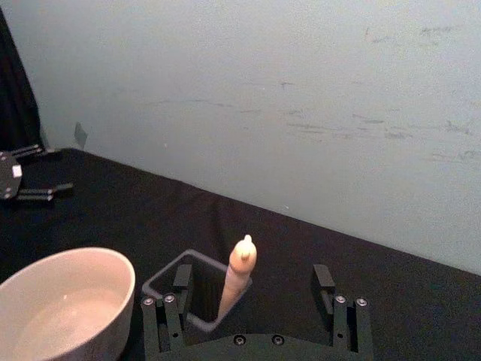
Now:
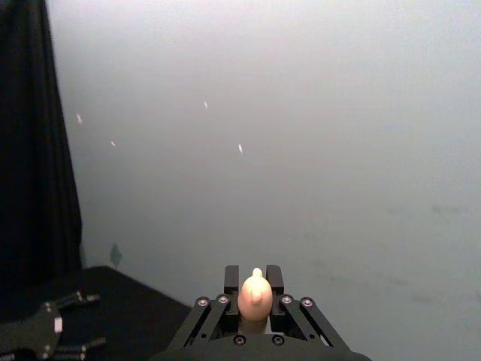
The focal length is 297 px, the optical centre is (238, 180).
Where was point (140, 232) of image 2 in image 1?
[104, 104]
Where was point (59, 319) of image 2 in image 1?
[18, 166]
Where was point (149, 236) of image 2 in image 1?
[114, 108]
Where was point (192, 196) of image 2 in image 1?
[157, 53]
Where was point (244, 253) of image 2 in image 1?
[217, 112]
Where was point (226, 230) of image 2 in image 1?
[197, 88]
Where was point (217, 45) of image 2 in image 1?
out of view
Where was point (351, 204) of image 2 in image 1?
[334, 38]
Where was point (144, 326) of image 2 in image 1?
[117, 192]
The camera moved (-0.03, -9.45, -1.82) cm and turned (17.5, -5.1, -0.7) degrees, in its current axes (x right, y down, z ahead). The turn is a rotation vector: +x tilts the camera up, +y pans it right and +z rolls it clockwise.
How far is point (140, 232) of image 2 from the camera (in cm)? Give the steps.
Match in image 1: (104, 104)
Lens distortion: small
Without the rotation = (104, 104) rotated by (-17.5, 5.1, 0.7) degrees = (139, 196)
Shift in y = 196 − 232 = -36 px
Pixels from centre = 196 − 180 = 16 px
Depth = (focal length × move down − pixels from centre × move ahead) / shift = (297 × (-9.45) − 16 × (-1.82)) / (-36) = (-2806.65 − (-29.12)) / (-36) = -2777.53 / (-36) = 77.2 cm
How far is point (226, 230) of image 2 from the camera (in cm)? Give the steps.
Match in image 1: (197, 88)
Lens distortion: small
Without the rotation = (197, 88) rotated by (-17.5, 5.1, 0.7) degrees = (226, 182)
Shift in y = 182 − 230 = -48 px
Pixels from centre = 182 − 180 = 2 px
Depth = (focal length × move down − pixels from centre × move ahead) / shift = (297 × (-9.45) − 2 × (-1.82)) / (-48) = (-2806.65 − (-3.64)) / (-48) = -2803.01 / (-48) = 58.4 cm
